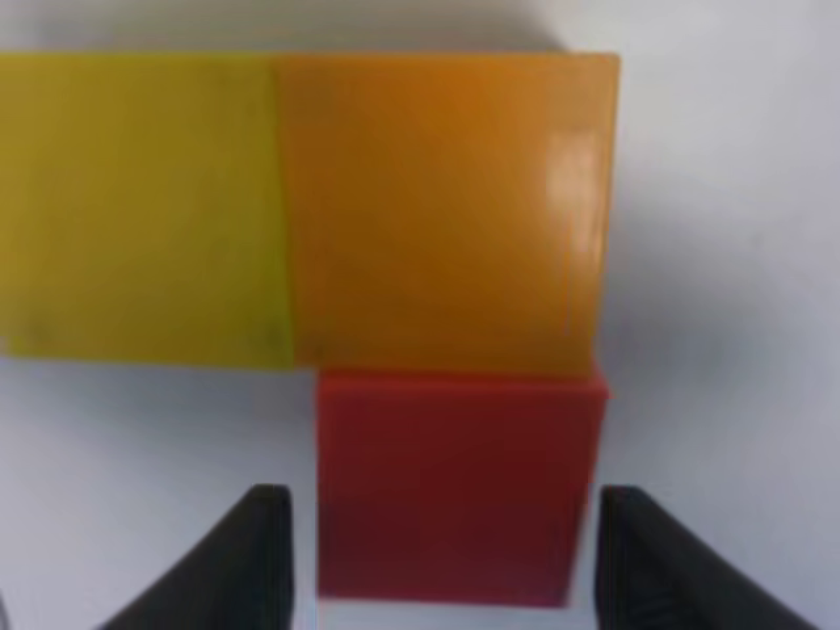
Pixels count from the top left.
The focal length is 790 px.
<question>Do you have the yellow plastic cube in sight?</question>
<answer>Yes</answer>
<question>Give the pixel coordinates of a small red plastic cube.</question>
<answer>(457, 488)</answer>
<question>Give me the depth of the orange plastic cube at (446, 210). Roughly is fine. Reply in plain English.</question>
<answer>Looks like 108 mm.</answer>
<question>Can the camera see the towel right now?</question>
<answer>No</answer>
